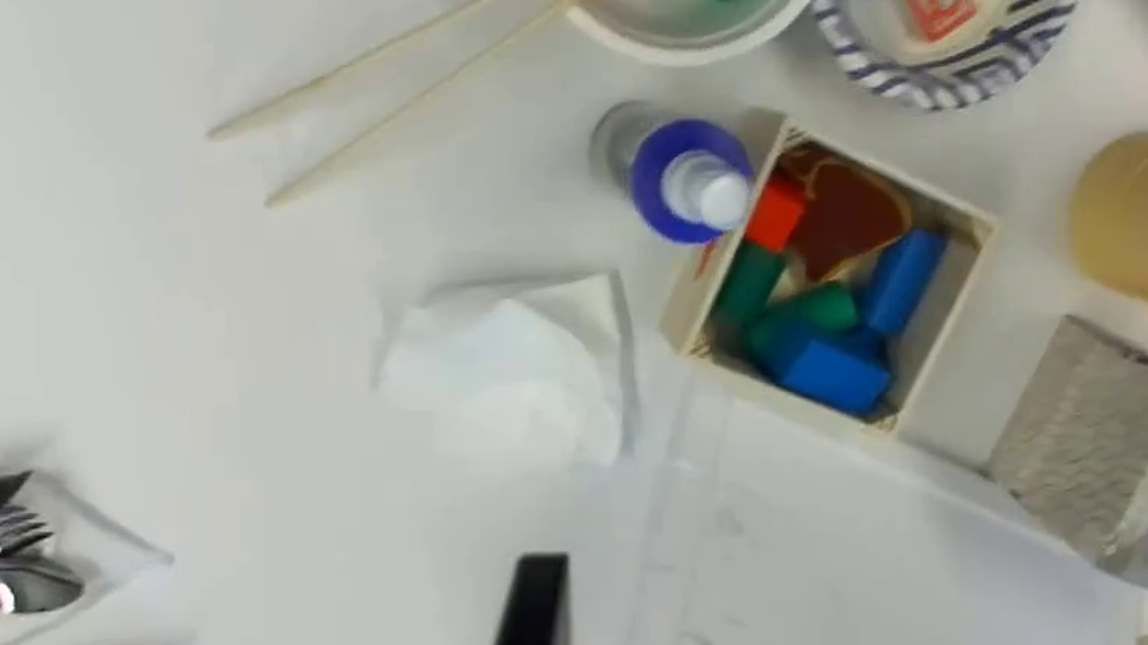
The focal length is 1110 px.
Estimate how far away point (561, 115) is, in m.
0.575
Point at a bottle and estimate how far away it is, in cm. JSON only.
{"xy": [673, 158], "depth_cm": 45.2}
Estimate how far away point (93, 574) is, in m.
0.615
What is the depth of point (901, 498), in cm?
66.2
